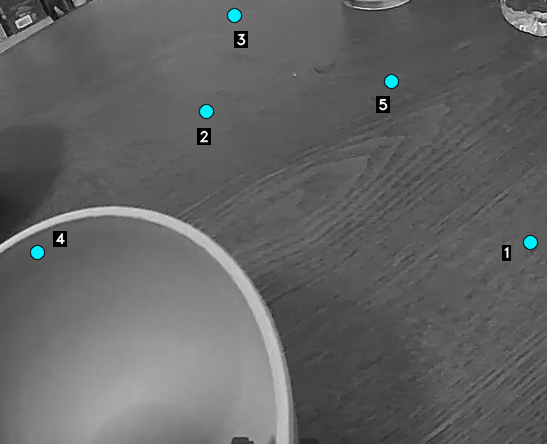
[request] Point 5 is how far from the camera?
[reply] 360 mm
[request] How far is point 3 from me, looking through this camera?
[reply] 476 mm
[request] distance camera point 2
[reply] 376 mm
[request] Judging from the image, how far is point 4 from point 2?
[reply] 221 mm
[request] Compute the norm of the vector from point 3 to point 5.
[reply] 184 mm
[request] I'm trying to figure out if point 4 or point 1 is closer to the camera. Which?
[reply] point 4
